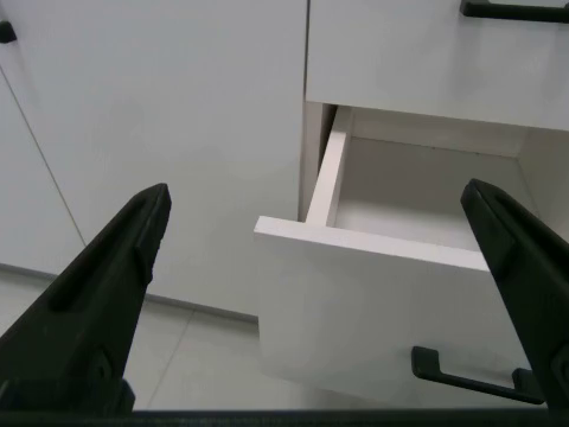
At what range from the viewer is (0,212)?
0.688 meters

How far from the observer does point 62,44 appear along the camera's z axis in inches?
17.14

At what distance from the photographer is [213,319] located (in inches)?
32.90

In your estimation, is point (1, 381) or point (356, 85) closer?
point (1, 381)

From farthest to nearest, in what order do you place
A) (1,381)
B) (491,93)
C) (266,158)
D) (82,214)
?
(82,214) → (266,158) → (491,93) → (1,381)

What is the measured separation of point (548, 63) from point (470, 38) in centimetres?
7.3

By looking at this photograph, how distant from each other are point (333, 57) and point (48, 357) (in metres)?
0.365

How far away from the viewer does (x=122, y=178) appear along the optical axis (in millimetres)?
553

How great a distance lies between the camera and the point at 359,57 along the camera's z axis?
14.55 inches

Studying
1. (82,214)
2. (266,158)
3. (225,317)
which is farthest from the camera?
(225,317)

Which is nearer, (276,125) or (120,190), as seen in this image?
(276,125)

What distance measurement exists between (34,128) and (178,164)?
0.690ft

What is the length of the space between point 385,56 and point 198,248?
398mm

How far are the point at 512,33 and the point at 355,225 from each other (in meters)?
0.284

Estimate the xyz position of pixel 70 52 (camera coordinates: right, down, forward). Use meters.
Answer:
(-0.243, -0.182, 0.440)

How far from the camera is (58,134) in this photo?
52.9cm

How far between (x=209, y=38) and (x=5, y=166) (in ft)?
1.403

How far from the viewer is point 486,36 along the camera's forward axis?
0.334 meters

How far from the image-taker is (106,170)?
0.550 meters

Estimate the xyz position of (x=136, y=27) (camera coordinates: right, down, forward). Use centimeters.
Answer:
(-15.3, -19.2, 40.1)

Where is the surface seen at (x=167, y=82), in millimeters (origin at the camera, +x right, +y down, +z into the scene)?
(-131, -146, 434)

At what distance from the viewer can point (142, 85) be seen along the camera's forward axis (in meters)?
0.445

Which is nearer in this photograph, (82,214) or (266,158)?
(266,158)
